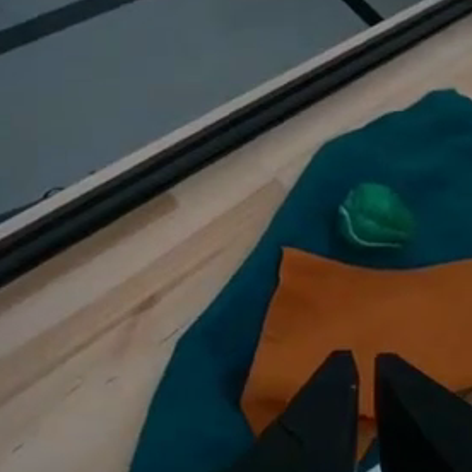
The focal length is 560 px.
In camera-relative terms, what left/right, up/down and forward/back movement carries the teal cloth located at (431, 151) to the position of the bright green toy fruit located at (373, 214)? Left: 6.0 cm; down: 6.6 cm; back: 8.2 cm.
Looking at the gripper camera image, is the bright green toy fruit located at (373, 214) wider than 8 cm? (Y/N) N.
